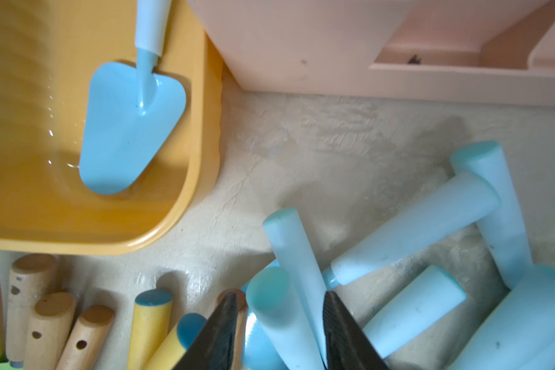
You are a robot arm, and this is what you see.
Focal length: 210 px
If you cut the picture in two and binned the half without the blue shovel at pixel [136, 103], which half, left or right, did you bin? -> Right.
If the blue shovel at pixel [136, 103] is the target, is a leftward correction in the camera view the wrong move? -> No.
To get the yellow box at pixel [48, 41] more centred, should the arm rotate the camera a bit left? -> Yes.
